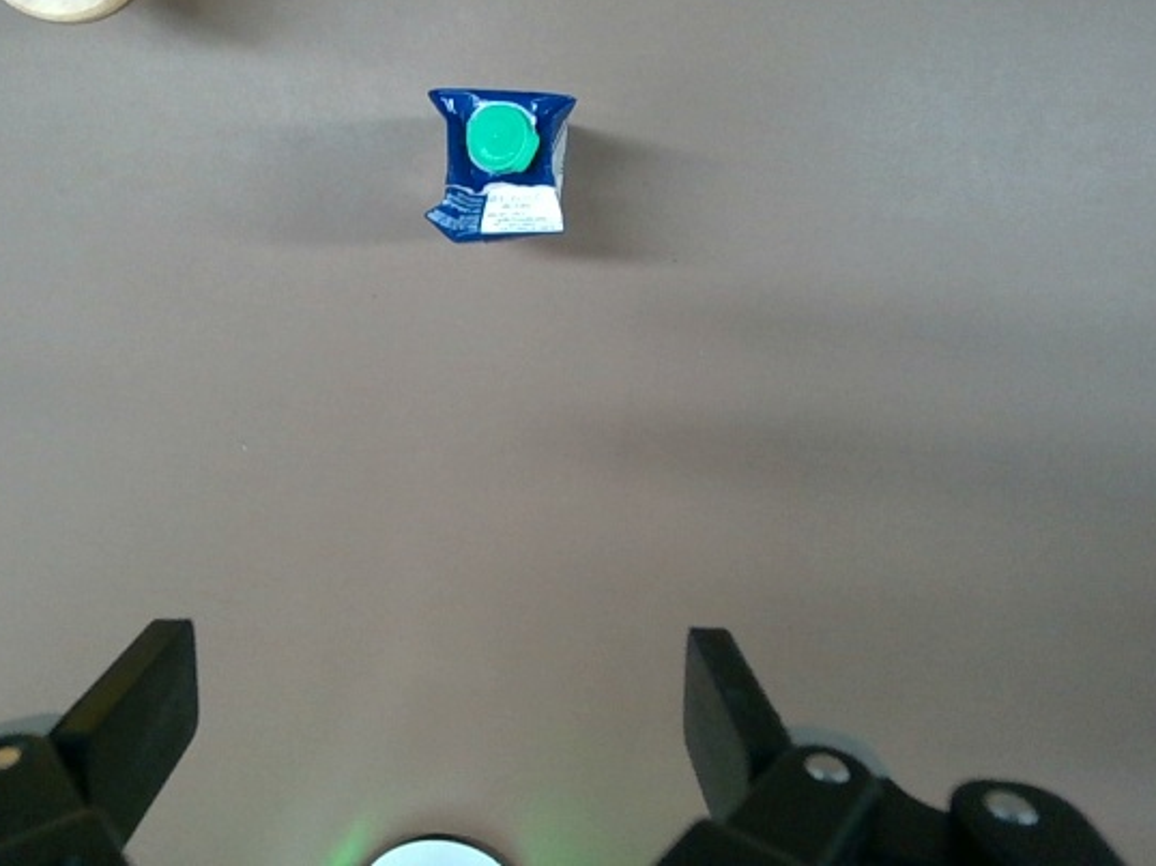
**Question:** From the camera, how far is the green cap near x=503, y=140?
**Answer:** About 38.0cm

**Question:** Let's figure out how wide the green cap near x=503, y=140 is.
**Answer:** About 3.3cm

